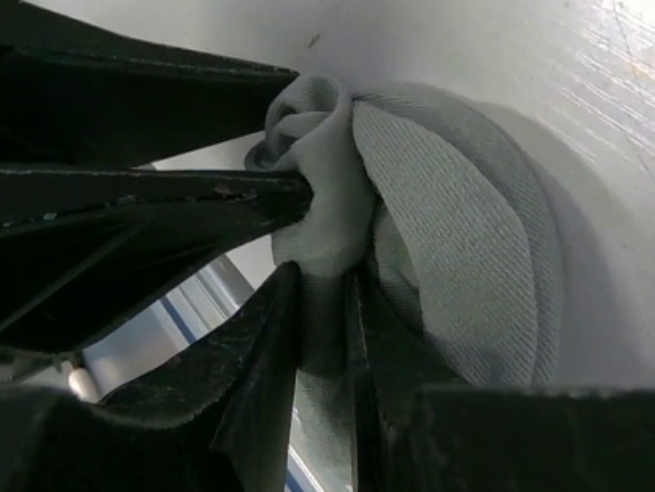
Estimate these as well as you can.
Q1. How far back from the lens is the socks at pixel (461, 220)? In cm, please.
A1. 11.0 cm

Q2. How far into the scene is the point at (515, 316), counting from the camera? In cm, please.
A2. 10.8 cm

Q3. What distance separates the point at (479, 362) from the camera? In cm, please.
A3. 11.2 cm

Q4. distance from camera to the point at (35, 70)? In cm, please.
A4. 12.7 cm

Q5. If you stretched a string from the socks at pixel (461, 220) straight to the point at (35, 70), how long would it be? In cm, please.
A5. 9.1 cm

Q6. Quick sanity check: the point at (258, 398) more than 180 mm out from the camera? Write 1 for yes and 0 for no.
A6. 0

